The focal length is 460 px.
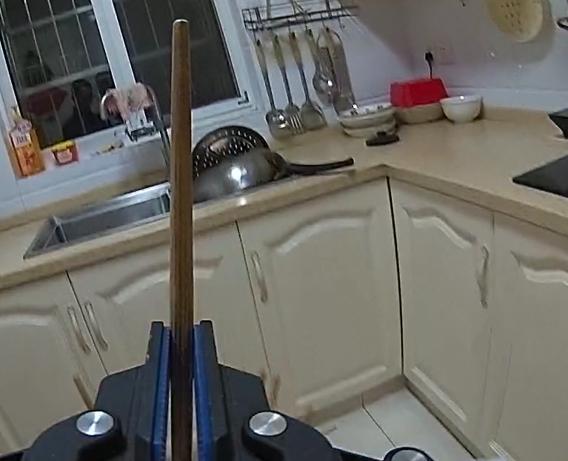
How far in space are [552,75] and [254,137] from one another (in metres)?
0.973

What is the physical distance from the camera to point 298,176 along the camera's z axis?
1.218m

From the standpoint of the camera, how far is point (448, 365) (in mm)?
1166

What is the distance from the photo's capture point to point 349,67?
1714 mm

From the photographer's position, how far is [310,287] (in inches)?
48.36

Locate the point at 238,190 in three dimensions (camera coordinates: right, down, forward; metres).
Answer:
(-0.122, -0.107, 1.216)

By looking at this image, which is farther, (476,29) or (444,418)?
(476,29)

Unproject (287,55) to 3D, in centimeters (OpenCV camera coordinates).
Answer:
(3.3, -64.4, 161.9)

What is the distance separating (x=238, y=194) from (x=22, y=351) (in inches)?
27.61

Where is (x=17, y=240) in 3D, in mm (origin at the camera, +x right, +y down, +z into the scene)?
(-808, 35, 1229)

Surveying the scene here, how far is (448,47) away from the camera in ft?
5.092

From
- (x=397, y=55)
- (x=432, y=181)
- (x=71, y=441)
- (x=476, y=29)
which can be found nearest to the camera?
(x=71, y=441)

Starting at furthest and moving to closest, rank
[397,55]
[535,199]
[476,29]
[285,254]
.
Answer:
[397,55], [476,29], [285,254], [535,199]

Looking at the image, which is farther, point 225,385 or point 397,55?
point 397,55

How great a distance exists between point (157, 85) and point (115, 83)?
158 millimetres

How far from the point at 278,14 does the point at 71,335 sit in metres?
1.302

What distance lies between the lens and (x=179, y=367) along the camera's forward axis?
4.32 inches

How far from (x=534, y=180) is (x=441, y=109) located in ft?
2.724

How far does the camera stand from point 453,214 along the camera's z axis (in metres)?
0.986

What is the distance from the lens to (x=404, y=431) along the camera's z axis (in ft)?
4.276

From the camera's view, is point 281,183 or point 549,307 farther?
point 281,183

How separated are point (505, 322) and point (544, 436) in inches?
10.88

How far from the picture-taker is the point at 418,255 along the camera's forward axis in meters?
1.180
